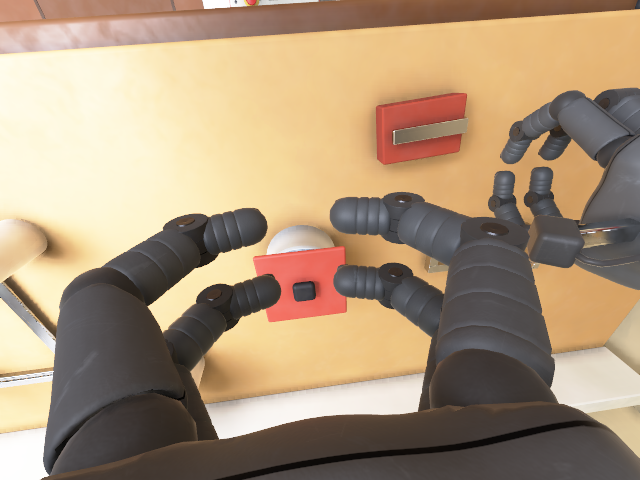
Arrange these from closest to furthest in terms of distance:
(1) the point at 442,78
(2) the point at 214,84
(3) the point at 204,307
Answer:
(3) the point at 204,307
(2) the point at 214,84
(1) the point at 442,78

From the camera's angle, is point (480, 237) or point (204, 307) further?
point (204, 307)

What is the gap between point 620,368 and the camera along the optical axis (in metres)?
0.729

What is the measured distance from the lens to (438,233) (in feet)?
0.279

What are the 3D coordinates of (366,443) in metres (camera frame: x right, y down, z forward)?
(0.005, 0.024, 0.030)

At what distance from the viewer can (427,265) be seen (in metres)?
0.536

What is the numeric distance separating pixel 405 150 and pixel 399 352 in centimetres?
54.5

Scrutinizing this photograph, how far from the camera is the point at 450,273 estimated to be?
0.071m

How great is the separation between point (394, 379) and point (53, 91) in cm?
91.3

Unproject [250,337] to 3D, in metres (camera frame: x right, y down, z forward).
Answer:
(-0.163, 0.229, 0.609)

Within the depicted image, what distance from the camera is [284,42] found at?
334 mm

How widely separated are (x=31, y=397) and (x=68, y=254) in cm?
48.7

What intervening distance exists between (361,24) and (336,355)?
0.684 metres

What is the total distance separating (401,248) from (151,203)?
45.6 centimetres

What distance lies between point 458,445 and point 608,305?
1.010 metres

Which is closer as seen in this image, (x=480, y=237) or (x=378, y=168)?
(x=480, y=237)

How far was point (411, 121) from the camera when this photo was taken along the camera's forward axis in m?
0.366

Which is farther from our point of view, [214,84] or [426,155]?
[426,155]

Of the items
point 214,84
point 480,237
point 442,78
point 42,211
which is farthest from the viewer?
point 42,211

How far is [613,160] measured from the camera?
0.472 feet

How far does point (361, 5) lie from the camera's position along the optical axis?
1.186 feet

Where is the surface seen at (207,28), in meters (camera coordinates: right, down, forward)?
(-0.155, -0.291, 0.357)

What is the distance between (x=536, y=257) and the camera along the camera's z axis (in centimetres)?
13.4
